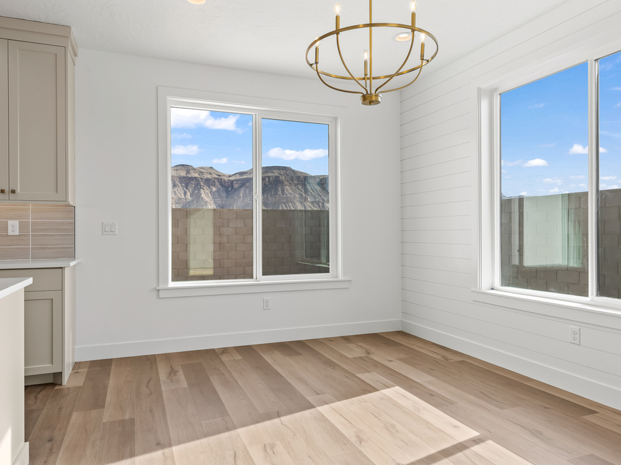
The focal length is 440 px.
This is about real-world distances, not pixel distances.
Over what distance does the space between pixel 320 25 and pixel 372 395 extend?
2713 mm

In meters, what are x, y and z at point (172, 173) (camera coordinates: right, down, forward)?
(-1.30, -0.56, 4.13)

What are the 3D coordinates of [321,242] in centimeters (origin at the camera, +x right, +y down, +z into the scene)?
(12, 10, 469)

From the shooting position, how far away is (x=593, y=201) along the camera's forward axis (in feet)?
9.55

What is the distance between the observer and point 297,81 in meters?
4.45

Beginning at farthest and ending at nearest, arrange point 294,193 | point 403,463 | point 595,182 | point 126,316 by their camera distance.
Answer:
point 294,193 > point 126,316 > point 595,182 > point 403,463

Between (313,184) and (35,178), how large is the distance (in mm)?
2510

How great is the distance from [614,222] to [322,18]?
2.42 m

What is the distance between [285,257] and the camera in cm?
451

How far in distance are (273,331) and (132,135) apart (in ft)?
7.34

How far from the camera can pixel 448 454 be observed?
7.12ft

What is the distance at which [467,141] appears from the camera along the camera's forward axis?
3.86m

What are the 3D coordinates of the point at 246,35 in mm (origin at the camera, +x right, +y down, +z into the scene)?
(-511, -1568, 3486)

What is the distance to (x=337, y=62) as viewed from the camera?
4070mm

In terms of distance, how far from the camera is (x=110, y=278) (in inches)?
148

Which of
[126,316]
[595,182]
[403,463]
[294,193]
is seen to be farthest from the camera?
[294,193]

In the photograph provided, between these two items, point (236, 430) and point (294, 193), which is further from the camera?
point (294, 193)

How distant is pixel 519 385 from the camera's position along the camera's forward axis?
3118 millimetres

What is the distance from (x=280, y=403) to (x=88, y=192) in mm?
2402

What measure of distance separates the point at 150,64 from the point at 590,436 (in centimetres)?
420

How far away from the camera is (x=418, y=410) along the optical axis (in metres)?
2.69

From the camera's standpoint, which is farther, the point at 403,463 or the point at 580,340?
the point at 580,340

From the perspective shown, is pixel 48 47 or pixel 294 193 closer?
pixel 48 47
